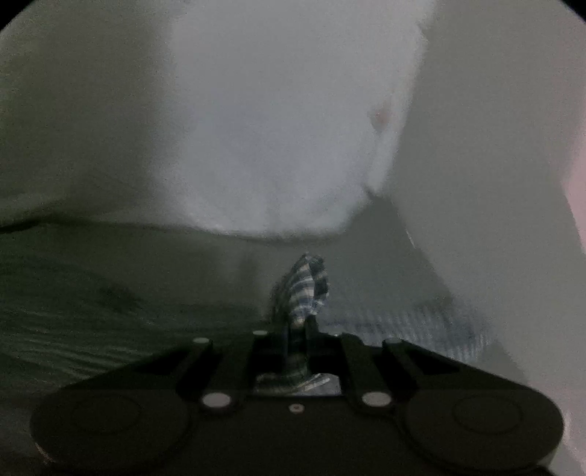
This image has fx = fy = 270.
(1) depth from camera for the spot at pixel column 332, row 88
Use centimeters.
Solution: 32.2 centimetres
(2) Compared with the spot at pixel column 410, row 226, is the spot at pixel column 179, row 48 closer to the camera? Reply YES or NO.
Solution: YES
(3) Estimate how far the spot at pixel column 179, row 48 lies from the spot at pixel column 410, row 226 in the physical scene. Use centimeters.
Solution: 48.3 centimetres
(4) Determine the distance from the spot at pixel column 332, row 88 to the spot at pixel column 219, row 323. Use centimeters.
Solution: 33.3 centimetres
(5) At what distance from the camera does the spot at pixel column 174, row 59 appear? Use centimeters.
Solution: 22.8 centimetres
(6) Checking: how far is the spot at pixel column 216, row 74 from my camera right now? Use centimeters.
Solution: 26.1 centimetres
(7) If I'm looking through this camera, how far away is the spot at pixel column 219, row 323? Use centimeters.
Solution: 28.2 centimetres
